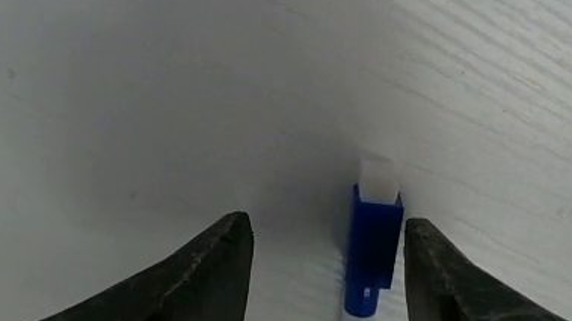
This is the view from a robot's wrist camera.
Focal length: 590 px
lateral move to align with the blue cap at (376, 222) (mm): right by 13
